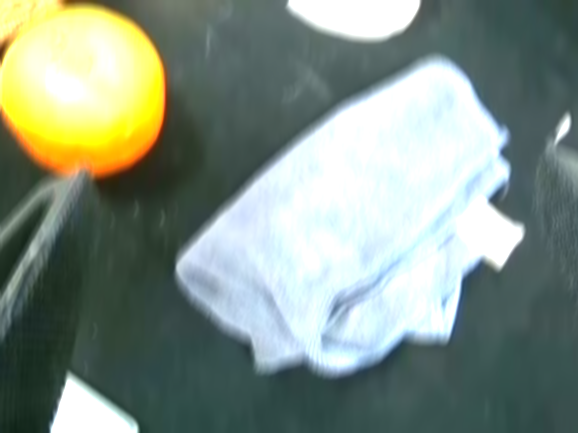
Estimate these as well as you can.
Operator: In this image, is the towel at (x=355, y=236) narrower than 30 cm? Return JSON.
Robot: {"estimate": true}
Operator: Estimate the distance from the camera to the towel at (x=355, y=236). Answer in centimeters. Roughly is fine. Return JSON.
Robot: {"estimate_cm": 29}
